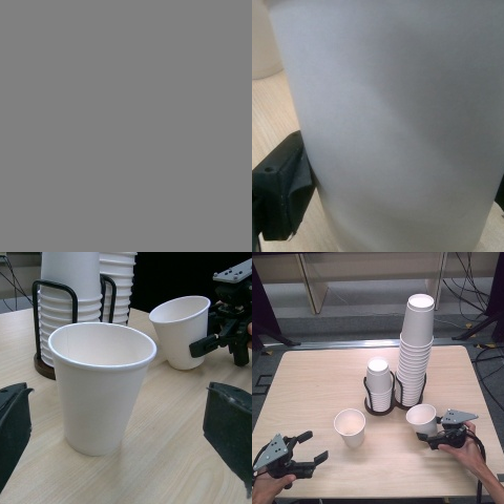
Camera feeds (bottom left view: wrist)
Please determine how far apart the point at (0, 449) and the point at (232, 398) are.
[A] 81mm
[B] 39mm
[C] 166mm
[A]
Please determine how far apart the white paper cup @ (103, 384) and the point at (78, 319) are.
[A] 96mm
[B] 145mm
[B]
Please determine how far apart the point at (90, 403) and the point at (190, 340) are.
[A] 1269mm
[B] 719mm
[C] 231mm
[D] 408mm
[C]
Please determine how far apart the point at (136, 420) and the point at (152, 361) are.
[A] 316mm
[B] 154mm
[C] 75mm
[B]
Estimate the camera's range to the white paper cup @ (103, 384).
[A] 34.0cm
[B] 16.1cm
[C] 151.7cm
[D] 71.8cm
[B]
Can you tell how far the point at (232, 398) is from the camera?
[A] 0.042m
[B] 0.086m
[B]
